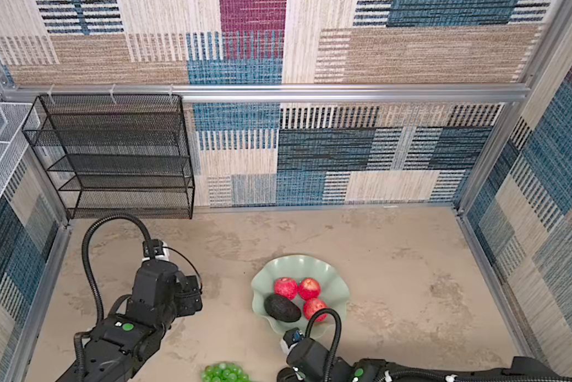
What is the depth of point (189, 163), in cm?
110.0
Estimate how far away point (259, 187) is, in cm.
121.8
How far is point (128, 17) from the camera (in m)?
0.845
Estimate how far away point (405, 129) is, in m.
1.085
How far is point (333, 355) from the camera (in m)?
0.675
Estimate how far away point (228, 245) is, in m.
1.147
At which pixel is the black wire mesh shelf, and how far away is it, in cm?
(105, 156), 112.1 cm
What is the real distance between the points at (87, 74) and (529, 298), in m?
1.152
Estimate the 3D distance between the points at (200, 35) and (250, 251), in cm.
53.9
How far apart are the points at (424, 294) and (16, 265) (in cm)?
101.0
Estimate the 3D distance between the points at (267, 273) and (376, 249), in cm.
33.2
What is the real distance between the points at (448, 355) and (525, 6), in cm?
74.9
